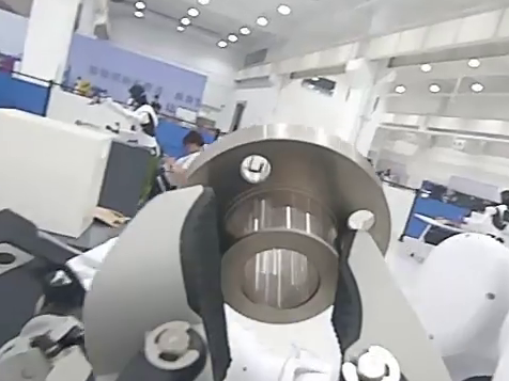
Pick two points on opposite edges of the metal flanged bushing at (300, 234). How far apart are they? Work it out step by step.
Real span ≈ 4.8 cm
Endpoints: (267, 126), (324, 309)
Span in pixels = sqrt((324 - 267)^2 + (309 - 126)^2) = 192 px
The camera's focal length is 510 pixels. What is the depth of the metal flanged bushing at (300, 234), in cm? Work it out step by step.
Depth = focal length * real span / span in pixels = 510 * 4.8 / 192 = 12.8 cm
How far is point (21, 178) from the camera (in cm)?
114.3
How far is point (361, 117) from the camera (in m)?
8.18
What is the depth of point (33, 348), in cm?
38.0
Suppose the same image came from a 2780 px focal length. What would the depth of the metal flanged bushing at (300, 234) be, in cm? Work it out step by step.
Depth = focal length * real span / span in pixels = 2780 * 4.8 / 192 = 69.5 cm
